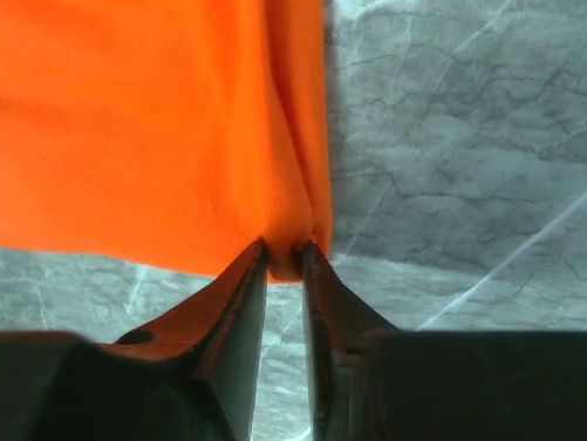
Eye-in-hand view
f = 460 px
the surface at [519, 48] distance to camera (millimetres) = 99
the surface at [143, 194] camera depth (millimetres) = 160
the surface at [117, 323] z distance from camera (millimetres) = 234
the surface at [374, 42] camera distance (millimetres) = 108
depth of the surface at [171, 194] (millimetres) = 156
